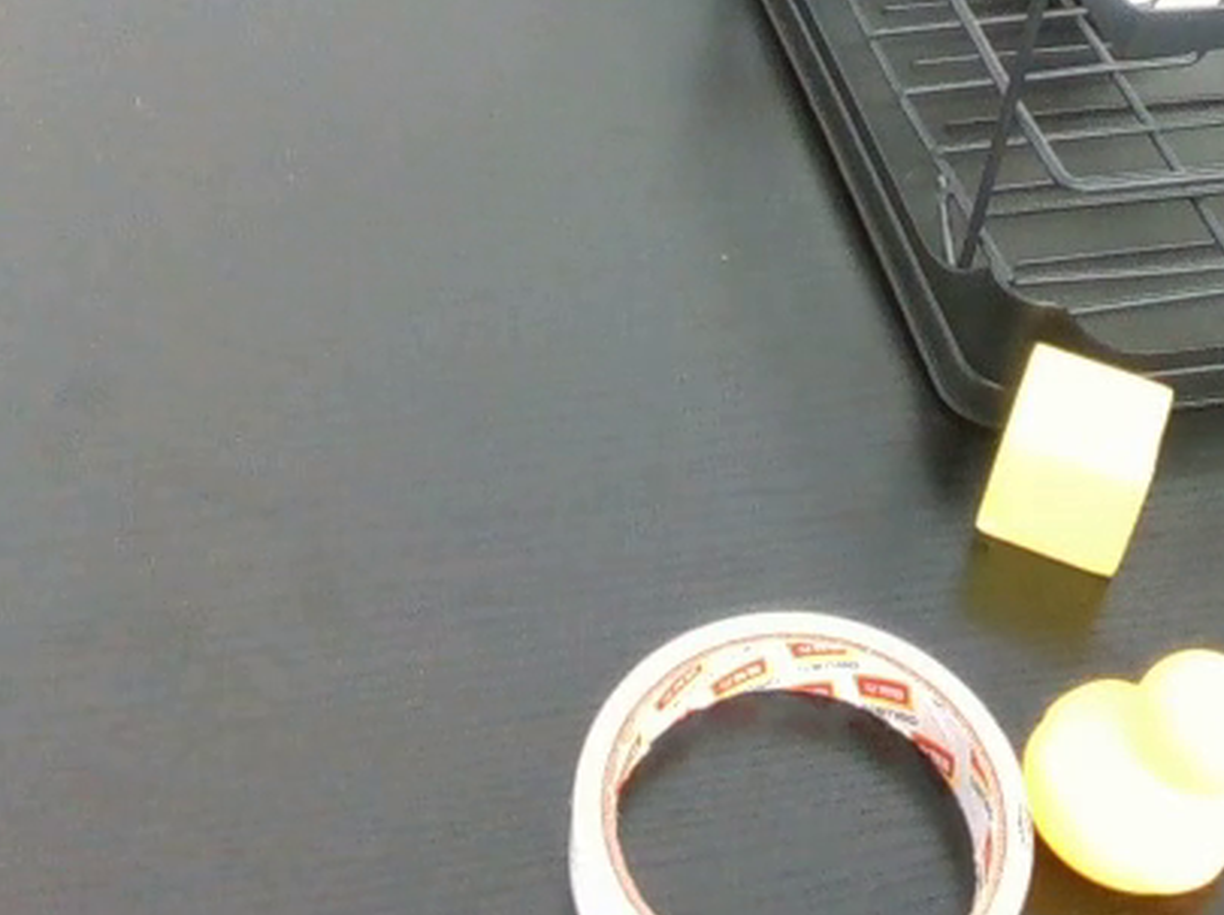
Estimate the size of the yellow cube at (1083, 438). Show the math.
Physical size: about 4.9 cm
Endpoints: (1044, 553), (1108, 368)
Apparent size = sqrt((1108 - 1044)^2 + (553 - 368)^2) = 196 px
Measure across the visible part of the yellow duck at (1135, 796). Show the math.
Physical size: about 5.1 cm
Endpoints: (1106, 886), (1181, 654)
Apparent size = sqrt((1181 - 1106)^2 + (886 - 654)^2) = 244 px
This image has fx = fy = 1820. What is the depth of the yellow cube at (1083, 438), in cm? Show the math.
Depth = focal length * physical size / apparent size = 1820 * 4.9 / 196 = 45.5 cm
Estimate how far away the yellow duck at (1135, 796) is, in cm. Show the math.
Depth = focal length * physical size / apparent size = 1820 * 5.1 / 244 = 38.0 cm
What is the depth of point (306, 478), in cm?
44.7
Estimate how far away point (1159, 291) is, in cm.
51.0
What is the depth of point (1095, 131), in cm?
56.9
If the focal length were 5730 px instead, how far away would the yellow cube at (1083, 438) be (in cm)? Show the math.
Depth = focal length * physical size / apparent size = 5730 * 4.9 / 196 = 143.3 cm
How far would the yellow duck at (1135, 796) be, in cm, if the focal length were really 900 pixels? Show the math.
Depth = focal length * physical size / apparent size = 900 * 5.1 / 244 = 18.8 cm
